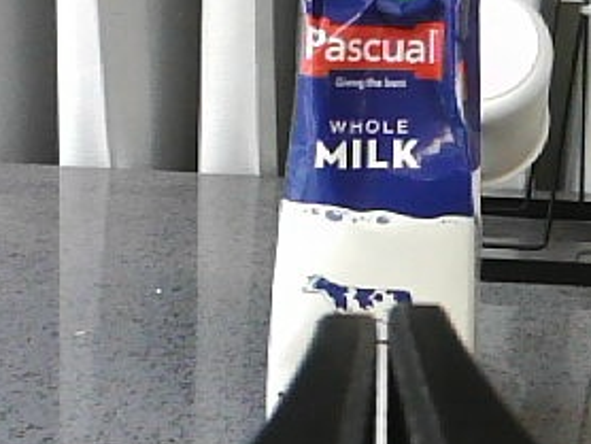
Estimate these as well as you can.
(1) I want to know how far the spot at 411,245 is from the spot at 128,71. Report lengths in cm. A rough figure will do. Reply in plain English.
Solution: Close to 48 centimeters.
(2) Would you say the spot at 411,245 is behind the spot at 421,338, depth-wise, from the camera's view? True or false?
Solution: true
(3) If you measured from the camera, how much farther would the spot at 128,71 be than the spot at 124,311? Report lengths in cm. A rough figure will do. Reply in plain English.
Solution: by 23 centimeters
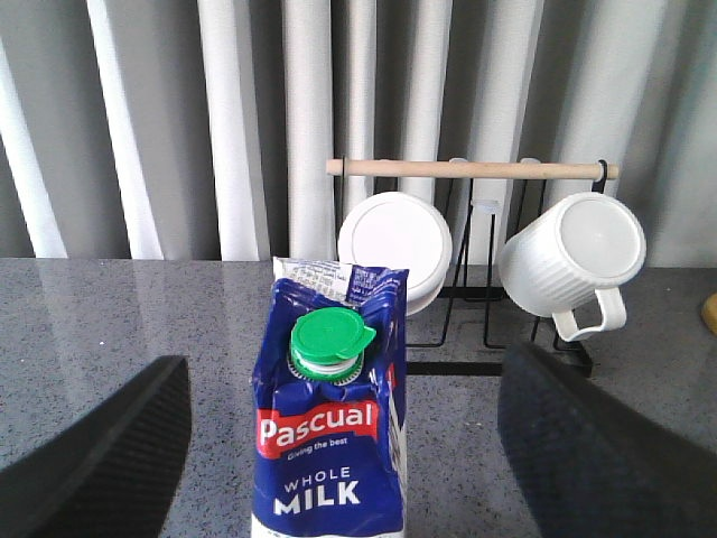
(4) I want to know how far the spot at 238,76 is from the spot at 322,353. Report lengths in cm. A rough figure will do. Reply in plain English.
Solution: Close to 41 centimeters.
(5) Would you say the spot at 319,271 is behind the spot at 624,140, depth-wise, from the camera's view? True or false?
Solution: false
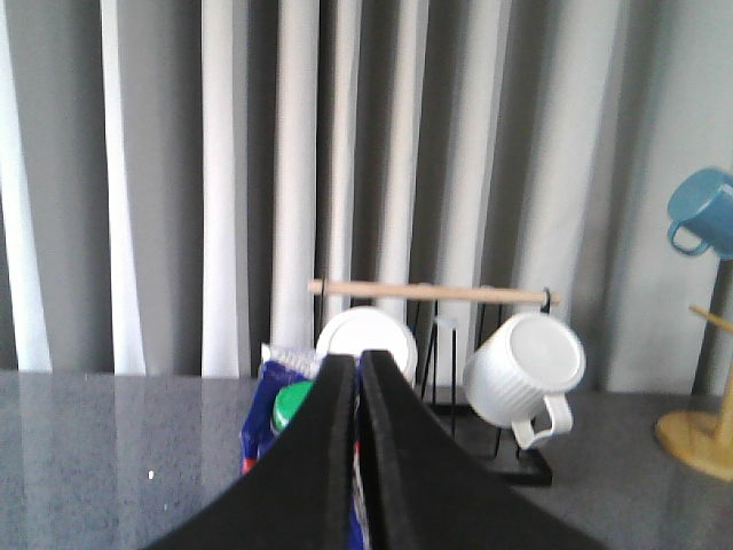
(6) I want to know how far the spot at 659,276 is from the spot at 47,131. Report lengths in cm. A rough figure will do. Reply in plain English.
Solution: Close to 73 centimeters.
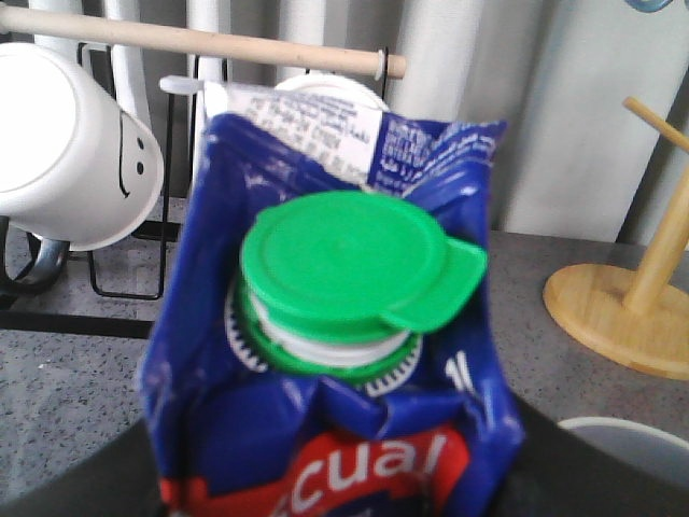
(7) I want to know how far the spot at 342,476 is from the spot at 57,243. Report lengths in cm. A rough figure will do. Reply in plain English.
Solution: Close to 26 centimeters.
